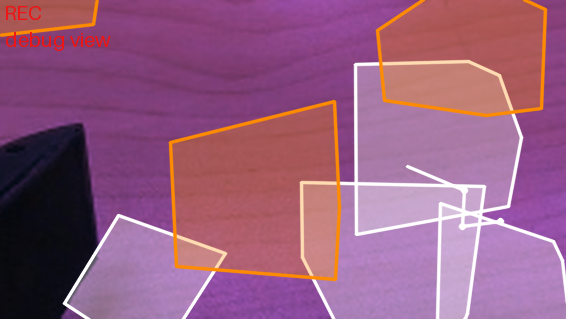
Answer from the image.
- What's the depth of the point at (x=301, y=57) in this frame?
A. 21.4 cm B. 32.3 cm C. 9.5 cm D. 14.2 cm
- D
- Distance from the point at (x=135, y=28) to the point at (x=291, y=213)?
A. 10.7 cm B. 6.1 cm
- B
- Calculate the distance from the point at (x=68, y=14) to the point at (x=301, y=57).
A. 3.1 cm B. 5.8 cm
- B
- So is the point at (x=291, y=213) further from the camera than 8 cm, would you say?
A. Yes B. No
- A
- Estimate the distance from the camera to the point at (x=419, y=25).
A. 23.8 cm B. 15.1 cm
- B
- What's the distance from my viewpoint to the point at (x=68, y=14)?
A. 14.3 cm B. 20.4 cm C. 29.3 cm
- A
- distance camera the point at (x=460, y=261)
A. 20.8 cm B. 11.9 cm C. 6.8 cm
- B
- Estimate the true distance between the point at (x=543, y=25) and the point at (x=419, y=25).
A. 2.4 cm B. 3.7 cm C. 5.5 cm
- B
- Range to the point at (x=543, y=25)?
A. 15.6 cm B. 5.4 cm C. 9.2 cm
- A
